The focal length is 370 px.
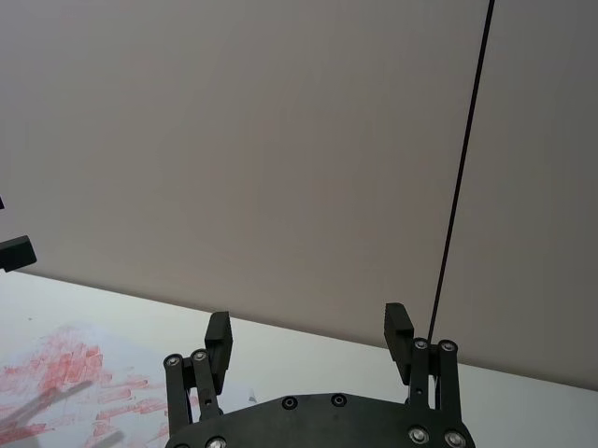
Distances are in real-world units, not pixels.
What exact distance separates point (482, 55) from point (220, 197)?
314mm

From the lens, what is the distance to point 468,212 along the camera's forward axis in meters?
0.358

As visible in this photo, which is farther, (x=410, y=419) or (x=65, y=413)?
(x=65, y=413)

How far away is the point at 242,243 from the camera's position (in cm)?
47.3

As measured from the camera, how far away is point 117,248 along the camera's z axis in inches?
22.13

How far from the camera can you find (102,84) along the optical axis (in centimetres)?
46.3

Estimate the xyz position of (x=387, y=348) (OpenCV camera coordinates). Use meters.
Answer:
(0.108, 0.152, 0.447)

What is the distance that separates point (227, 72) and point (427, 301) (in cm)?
33.3

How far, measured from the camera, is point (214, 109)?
419mm

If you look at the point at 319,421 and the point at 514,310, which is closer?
the point at 319,421

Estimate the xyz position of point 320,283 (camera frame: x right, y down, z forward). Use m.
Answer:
(0.027, 0.072, 0.451)

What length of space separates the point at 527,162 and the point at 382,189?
131 millimetres

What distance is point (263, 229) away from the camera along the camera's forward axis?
45.4 centimetres

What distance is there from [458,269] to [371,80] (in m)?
0.210

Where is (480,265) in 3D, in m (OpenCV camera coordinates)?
(0.185, 0.042, 0.372)

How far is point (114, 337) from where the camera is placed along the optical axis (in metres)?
0.447

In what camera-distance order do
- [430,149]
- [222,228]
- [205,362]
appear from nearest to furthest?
[205,362]
[430,149]
[222,228]

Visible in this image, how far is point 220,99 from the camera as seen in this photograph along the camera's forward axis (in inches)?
16.20

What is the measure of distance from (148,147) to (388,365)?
1.310 feet

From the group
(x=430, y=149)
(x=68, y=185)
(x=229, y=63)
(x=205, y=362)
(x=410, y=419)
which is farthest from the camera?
(x=68, y=185)

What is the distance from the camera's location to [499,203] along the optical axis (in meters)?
0.345

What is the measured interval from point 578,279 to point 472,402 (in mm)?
158

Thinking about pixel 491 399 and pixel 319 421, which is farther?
pixel 491 399
